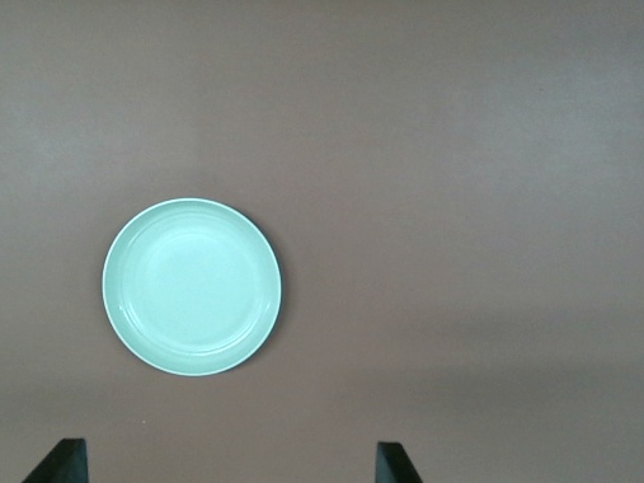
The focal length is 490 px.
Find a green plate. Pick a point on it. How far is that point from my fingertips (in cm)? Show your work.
Where the fingertips would meet: pixel (236, 453), depth ≈ 16.4 cm
Green plate: pixel (192, 287), depth ≈ 56.5 cm
Ahead = object depth − fingertip depth = 56.5 − 16.4 = 40.1 cm
Right of the fingertips ≈ -7.7 cm
Down from the fingertips ≈ -4.4 cm
Straight-line distance = √(ahead² + right² + down²) = √(40.1² + (-7.7)² + (-4.4)²) = 41.1 cm
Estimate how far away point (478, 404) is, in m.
0.576
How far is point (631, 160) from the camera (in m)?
0.534
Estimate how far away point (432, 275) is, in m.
0.558
